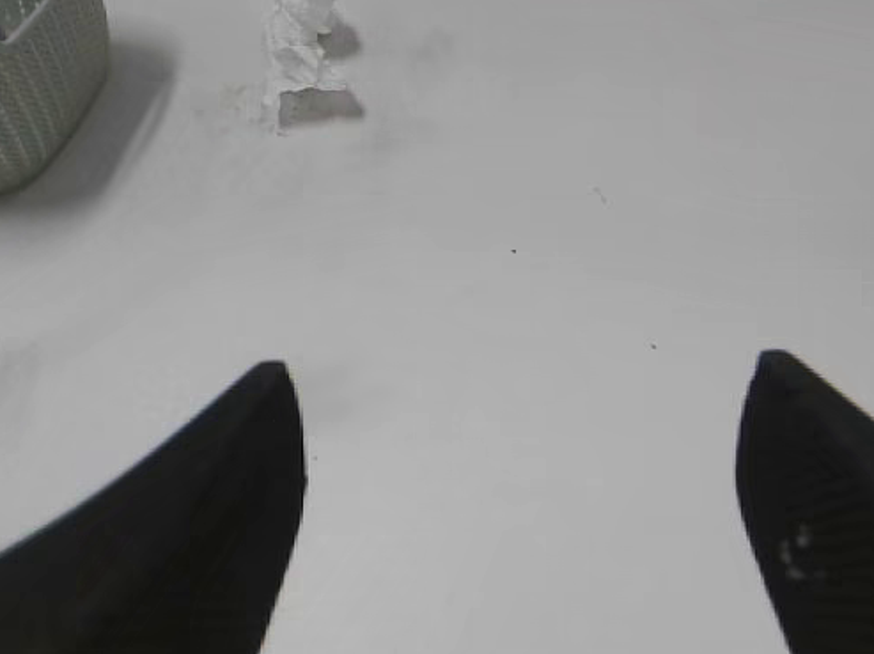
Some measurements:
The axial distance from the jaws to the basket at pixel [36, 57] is 12.0 inches.
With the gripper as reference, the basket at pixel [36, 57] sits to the left.
